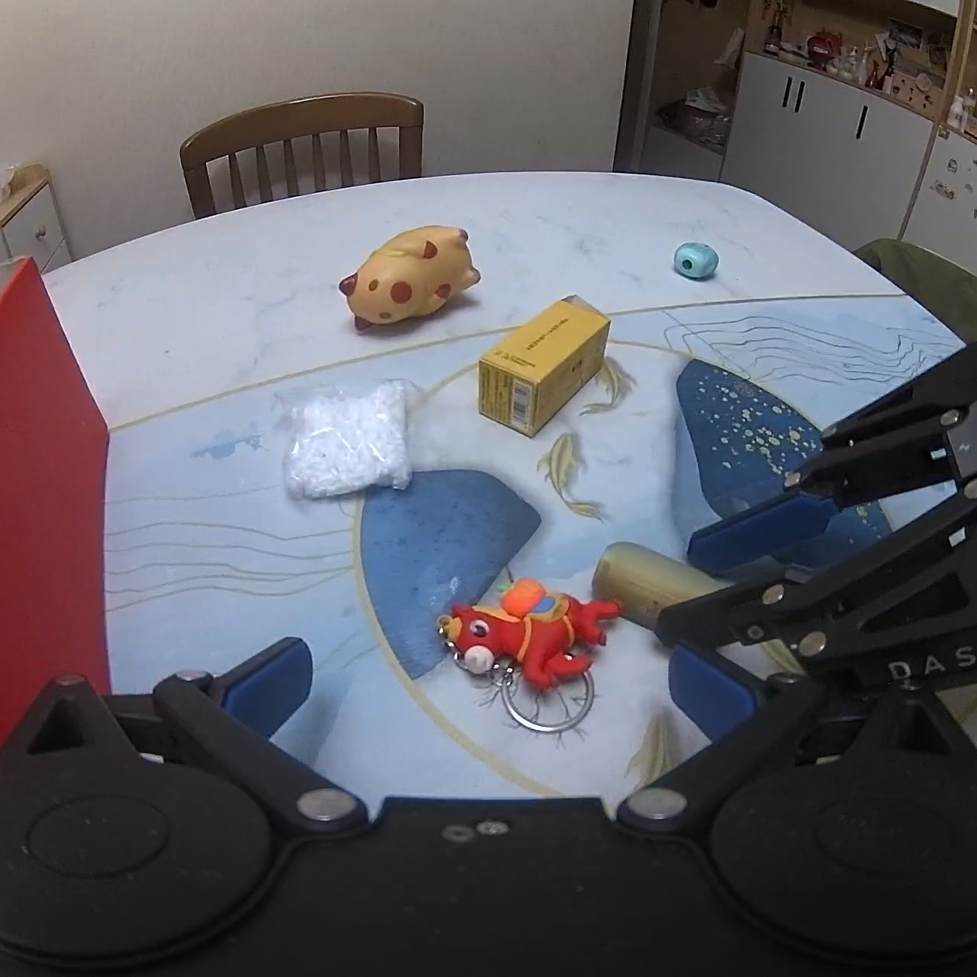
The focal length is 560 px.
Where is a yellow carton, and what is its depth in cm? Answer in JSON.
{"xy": [543, 361], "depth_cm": 23.0}
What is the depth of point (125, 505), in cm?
21.0
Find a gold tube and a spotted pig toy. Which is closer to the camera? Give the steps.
Gold tube: at (639, 584), depth ~ 17.6 cm
Spotted pig toy: at (412, 273), depth ~ 27.2 cm
Compare the depths: 17.6 < 27.2
Closer: gold tube
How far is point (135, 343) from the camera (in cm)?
29.1
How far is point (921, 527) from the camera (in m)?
0.10
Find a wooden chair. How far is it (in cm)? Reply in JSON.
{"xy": [306, 118], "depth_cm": 77.0}
